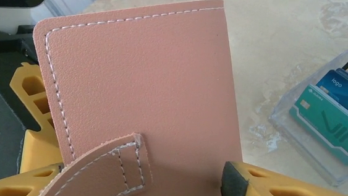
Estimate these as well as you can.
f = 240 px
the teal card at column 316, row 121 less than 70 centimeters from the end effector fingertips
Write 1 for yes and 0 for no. 1
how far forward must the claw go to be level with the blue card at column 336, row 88 For the fingertips to be even with the blue card at column 336, row 88, the arm must advance 18.4 centimeters.
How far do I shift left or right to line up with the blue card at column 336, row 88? Compared with the fingertips, the blue card at column 336, row 88 sits off to the side by 21.7 centimeters right.
